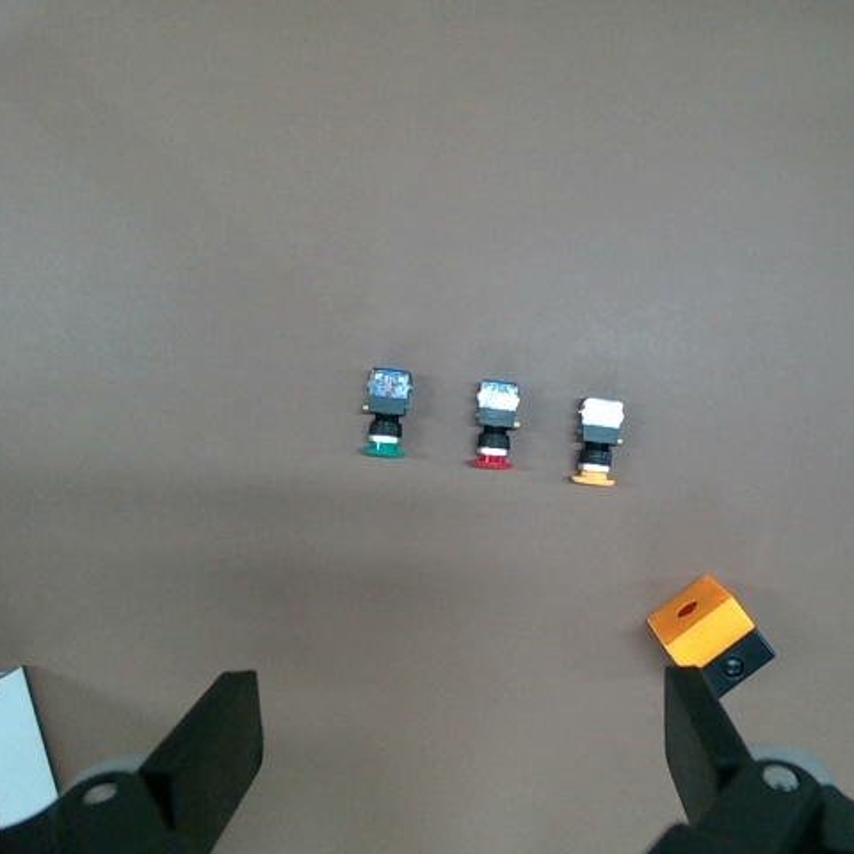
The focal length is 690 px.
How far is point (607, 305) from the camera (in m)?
0.635
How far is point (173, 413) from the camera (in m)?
0.635
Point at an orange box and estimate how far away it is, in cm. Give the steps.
Location: (703, 621)
Edge pixels: (667, 649), (733, 598)
Size in the image = √((733 − 667)² + (649 − 598)²) = 83 px
True size ≈ 7.0 cm
Depth = focal length × true size / size in the image = 690 × 7.0 / 83 = 58.2 cm
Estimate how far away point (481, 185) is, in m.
0.628
